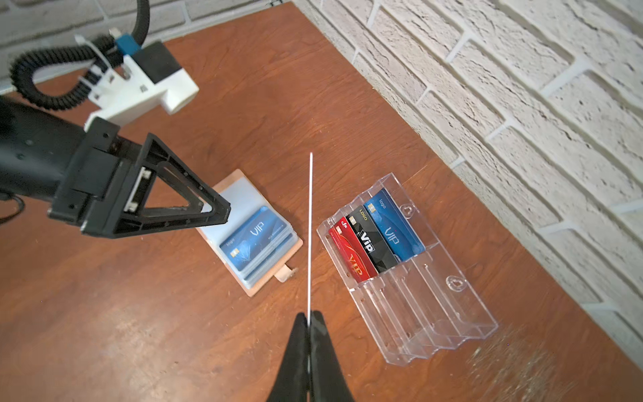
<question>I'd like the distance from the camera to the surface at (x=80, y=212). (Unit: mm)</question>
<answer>Roughly 143 millimetres.</answer>
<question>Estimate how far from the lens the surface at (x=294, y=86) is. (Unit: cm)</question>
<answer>Roughly 47.4 centimetres.</answer>
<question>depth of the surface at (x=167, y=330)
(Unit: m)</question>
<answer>Roughly 0.292 metres.</answer>
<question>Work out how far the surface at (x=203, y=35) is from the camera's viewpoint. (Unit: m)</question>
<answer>Roughly 0.498 metres.</answer>
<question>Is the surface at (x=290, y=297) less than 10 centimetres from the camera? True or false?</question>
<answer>False.</answer>
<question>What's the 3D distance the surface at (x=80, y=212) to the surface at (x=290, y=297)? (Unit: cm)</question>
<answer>Roughly 24.8 centimetres.</answer>
